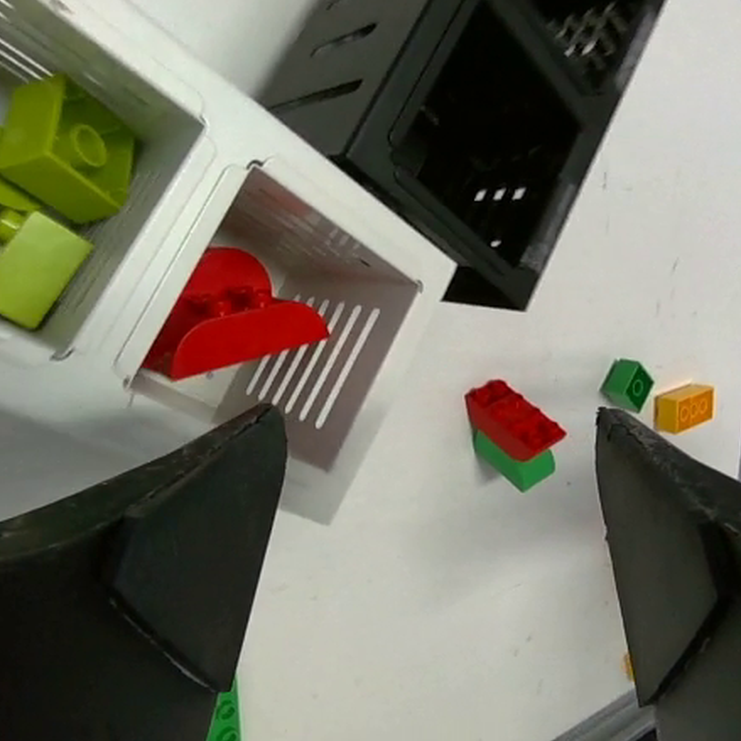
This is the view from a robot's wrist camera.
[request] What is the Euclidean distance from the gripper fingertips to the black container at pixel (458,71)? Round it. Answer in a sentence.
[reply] Measured from the fingertips, the black container at pixel (458,71) is 8 inches away.
